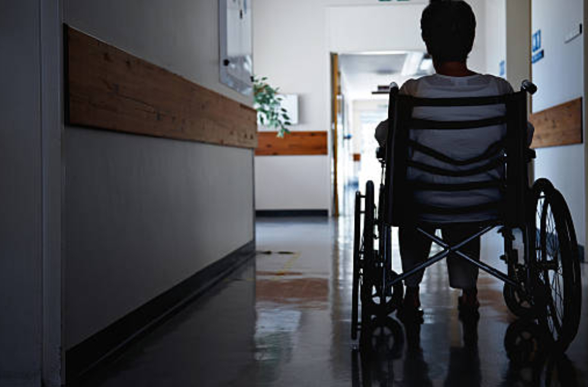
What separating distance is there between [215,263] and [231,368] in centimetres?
162

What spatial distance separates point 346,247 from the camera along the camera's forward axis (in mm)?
4978

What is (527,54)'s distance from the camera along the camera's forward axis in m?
6.36

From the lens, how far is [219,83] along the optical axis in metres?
3.78

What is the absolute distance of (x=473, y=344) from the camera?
2214mm

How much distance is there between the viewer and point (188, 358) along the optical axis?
7.00 feet

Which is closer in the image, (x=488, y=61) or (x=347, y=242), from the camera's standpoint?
(x=347, y=242)

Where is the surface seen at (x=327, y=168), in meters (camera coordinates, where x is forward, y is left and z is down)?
(7.93, -0.41, -0.31)

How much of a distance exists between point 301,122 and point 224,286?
190 inches

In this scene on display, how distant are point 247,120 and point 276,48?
3.68 meters

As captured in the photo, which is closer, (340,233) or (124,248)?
(124,248)

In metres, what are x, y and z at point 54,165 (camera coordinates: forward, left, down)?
(1.82, 0.66, -0.08)

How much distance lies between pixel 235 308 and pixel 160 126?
2.78 ft

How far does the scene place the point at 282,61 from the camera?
7.94m

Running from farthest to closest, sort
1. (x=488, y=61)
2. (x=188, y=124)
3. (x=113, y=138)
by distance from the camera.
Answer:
1. (x=488, y=61)
2. (x=188, y=124)
3. (x=113, y=138)

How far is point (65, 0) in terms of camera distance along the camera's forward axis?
1847mm

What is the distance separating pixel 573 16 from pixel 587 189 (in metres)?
1.13

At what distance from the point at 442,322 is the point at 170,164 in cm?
131

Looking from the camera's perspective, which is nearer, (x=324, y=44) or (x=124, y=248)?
(x=124, y=248)

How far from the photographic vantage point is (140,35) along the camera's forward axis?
97.9 inches

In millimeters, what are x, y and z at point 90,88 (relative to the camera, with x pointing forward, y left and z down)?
(1993, 613, -318)

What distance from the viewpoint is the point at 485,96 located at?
6.67 ft

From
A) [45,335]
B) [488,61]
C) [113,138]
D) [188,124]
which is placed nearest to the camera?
[45,335]
